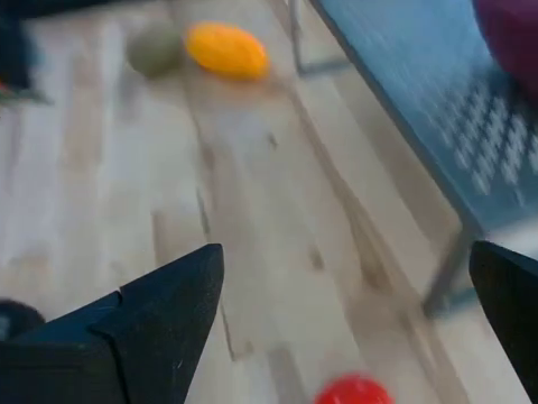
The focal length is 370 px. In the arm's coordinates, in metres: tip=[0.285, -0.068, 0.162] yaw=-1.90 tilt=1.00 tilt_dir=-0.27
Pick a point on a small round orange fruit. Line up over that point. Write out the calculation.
Small round orange fruit: at (223, 46)
Going straight down, the gripper lands at: (359, 378)
Gap right in the picture ≈ -0.131 m
Gap up in the picture ≈ 0.330 m
Picture right, in the arm's axes = (cos(yaw), sin(yaw)) = (cos(-1.90), sin(-1.90)) = (-0.323, -0.946)
Picture up, in the arm's axes = (-sin(yaw), cos(yaw)) = (0.946, -0.323)
Move = gap right · picture right + gap up · picture up = -0.131 · (-0.323, -0.946) + 0.330 · (0.946, -0.323) = (0.354, 0.017) m
Goal = tip + move = (0.285, -0.068) + (0.354, 0.017) = (0.639, -0.051) m
Length of the move = √(0.354² + 0.017²) = 0.354 m
Lined up before the move (within 0.02 m)? 0.354 ≥ 0.02, so no
